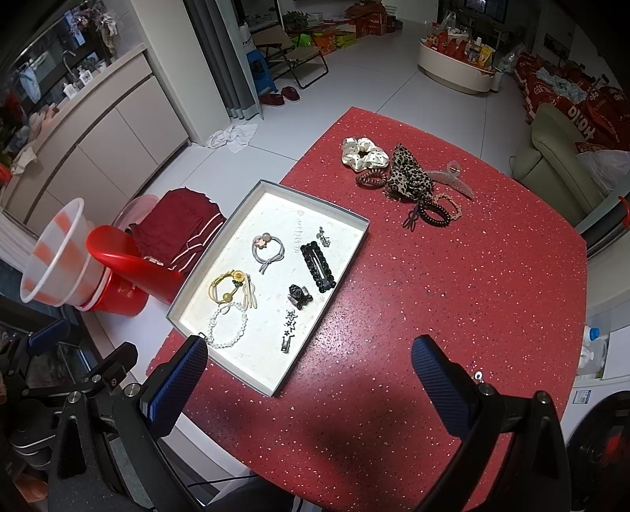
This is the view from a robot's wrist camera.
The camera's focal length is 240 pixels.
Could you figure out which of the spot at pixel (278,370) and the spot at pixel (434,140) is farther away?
spot at pixel (434,140)
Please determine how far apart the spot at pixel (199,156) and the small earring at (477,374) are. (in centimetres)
168.9
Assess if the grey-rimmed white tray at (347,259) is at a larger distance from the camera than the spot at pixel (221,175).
Nope.
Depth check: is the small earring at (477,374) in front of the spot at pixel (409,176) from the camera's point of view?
Yep.
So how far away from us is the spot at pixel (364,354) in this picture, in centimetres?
31.8
